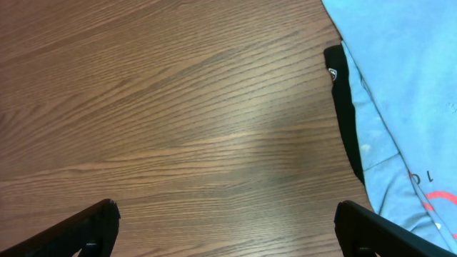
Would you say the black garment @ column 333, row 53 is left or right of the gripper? right
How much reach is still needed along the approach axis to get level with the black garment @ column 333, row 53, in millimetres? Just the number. 231
